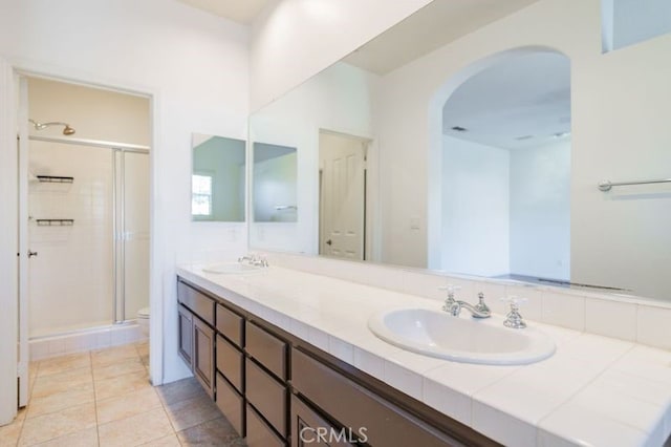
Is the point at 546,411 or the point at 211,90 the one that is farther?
the point at 211,90

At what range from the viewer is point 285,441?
3.82 ft

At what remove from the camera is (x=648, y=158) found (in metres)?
0.89

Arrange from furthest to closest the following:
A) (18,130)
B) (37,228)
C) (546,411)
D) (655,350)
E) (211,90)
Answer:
(37,228) > (211,90) > (18,130) > (655,350) > (546,411)

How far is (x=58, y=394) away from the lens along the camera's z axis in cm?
219

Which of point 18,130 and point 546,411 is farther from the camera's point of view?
point 18,130

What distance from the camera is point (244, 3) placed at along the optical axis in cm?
240

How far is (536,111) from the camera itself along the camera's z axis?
1.16 meters

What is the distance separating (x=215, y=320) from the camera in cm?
174

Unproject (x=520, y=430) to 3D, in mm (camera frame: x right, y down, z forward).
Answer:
(290, 325, 533)

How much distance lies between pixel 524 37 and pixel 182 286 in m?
2.25

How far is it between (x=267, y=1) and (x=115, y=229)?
261cm

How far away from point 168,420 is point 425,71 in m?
2.28

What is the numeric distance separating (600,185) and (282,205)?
6.17ft

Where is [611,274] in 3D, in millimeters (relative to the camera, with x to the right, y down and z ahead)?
(792, 146, 974)

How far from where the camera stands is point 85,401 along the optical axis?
2102 millimetres

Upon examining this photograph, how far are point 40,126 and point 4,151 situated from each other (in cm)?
131

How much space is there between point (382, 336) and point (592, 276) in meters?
0.67

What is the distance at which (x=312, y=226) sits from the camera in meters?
2.20

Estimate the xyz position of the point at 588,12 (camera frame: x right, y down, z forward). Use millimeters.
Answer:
(750, -626, 1007)

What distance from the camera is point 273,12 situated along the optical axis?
2.37m

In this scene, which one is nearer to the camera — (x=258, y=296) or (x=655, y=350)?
(x=655, y=350)

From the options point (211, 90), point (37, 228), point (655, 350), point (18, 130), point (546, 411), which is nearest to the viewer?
point (546, 411)
